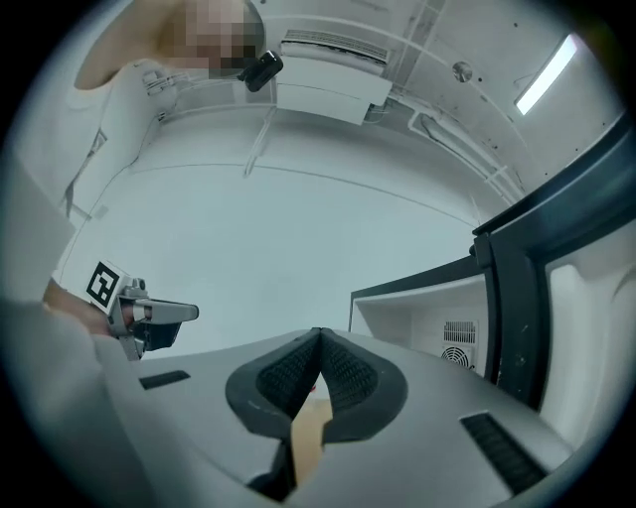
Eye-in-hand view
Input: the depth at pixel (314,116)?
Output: 149.2 centimetres
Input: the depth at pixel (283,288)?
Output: 81.2 centimetres
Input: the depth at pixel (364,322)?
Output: 40.5 centimetres
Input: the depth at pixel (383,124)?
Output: 147.1 centimetres
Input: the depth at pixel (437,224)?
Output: 118.0 centimetres
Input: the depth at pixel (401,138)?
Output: 160.4 centimetres
